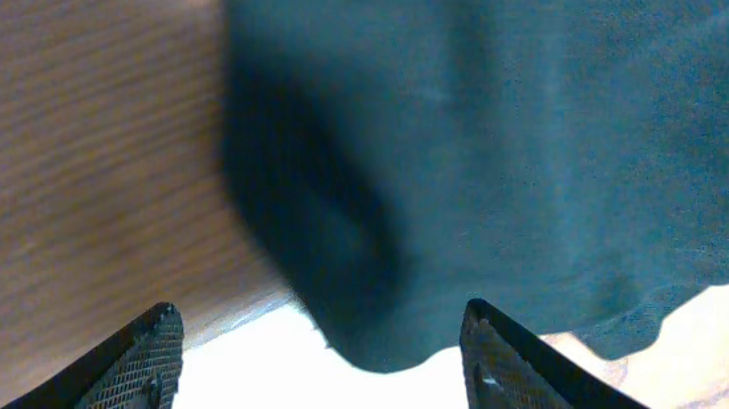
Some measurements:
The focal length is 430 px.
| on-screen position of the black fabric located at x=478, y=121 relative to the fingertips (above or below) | Above |
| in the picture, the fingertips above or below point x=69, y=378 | Above |
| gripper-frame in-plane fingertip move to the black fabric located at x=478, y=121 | Right by 5.2 cm, then up by 2.7 cm |
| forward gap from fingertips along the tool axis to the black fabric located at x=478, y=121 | 5.5 cm |
